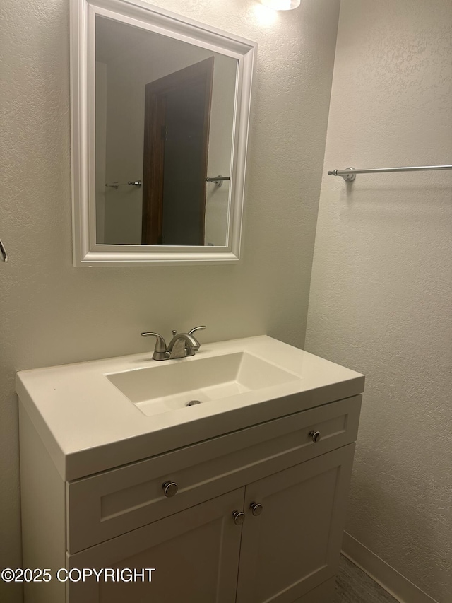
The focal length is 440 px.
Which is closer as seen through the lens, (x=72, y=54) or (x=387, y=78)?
(x=72, y=54)

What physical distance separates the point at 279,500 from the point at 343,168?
123 cm

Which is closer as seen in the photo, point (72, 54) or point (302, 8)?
point (72, 54)

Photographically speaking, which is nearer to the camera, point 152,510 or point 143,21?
point 152,510

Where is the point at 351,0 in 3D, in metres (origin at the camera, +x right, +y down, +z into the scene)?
(0.47, -1.14, 1.67)

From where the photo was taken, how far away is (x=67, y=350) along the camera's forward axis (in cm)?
133

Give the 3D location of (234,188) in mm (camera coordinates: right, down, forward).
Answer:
(31, -396, 1545)

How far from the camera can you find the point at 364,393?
1.75m

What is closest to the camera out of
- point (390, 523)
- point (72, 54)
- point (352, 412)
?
point (72, 54)

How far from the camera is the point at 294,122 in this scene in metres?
1.67

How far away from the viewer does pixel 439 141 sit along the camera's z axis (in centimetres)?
143

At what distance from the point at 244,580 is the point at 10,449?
0.77m

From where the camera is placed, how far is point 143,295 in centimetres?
144

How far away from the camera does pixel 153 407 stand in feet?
4.38

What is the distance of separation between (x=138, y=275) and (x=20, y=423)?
1.82 feet

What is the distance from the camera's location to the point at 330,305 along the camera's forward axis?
183cm

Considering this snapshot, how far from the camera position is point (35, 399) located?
3.57 feet

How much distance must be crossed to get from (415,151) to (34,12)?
121 cm

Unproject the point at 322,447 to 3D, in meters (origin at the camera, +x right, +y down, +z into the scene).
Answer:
(0.29, 0.44, 1.34)

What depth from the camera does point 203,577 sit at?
1.16m

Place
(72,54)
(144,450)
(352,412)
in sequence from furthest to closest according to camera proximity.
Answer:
(352,412) > (72,54) > (144,450)

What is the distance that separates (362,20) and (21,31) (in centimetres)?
121

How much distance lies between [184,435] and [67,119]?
89 centimetres
